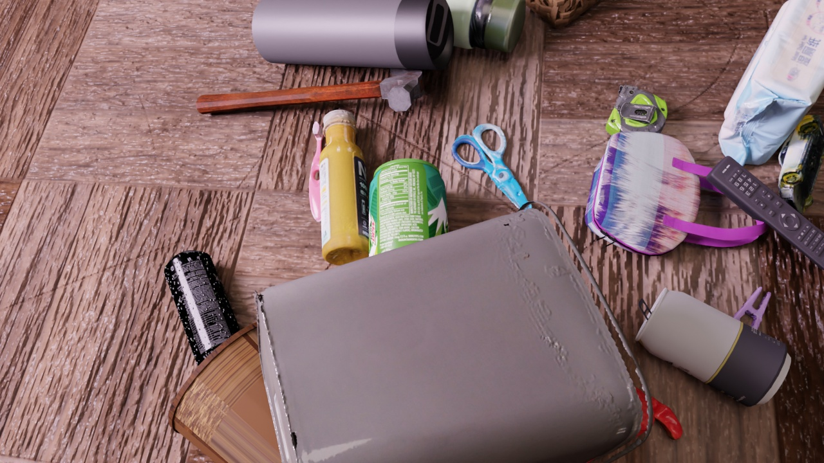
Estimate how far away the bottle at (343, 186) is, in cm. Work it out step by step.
Opposite edges: (340, 109), (346, 263)
Real span across the line of sight ~ 17.6 cm
Span in pixels = sqrt((346 - 340)**2 + (263 - 109)**2) = 154 px
Focal length ~ 590 px
Distance from the camera = focal length * real span / span in pixels = 590 * 17.6 / 154 = 67.4 cm
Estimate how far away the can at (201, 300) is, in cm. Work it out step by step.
Opposite edges: (183, 252), (217, 346)
Real span across the line of sight ~ 10.9 cm
Span in pixels = sqrt((217 - 183)**2 + (346 - 252)**2) = 100 px
Distance from the camera = focal length * real span / span in pixels = 590 * 10.9 / 100 = 64.3 cm
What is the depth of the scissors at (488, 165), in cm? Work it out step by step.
Opposite edges: (452, 145), (527, 201)
Real span across the line of sight ~ 10.7 cm
Span in pixels = sqrt((527 - 452)**2 + (201 - 145)**2) = 94 px
Distance from the camera = focal length * real span / span in pixels = 590 * 10.7 / 94 = 67.2 cm
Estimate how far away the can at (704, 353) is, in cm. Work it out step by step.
Opposite edges: (638, 302), (783, 382)
Real span across the line of sight ~ 15.1 cm
Span in pixels = sqrt((783 - 638)**2 + (382 - 302)**2) = 166 px
Distance from the camera = focal length * real span / span in pixels = 590 * 15.1 / 166 = 53.7 cm
